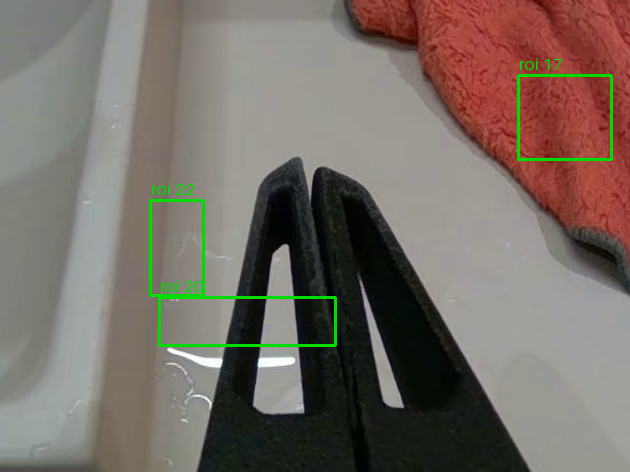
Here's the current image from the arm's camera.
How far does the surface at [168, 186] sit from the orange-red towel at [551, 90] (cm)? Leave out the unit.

16.2

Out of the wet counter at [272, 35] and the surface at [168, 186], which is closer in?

surface at [168, 186]

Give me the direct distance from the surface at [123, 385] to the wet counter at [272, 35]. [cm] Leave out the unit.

18.8

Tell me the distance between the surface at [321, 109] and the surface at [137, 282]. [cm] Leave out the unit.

12.0

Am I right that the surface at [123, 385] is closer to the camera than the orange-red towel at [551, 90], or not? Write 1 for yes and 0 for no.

1

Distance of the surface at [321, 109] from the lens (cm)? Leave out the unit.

31.1

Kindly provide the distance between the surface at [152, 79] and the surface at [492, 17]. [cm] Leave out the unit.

15.1

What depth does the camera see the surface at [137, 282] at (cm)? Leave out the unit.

23.5

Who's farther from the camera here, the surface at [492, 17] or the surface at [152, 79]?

surface at [492, 17]

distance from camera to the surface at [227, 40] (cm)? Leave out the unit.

33.2

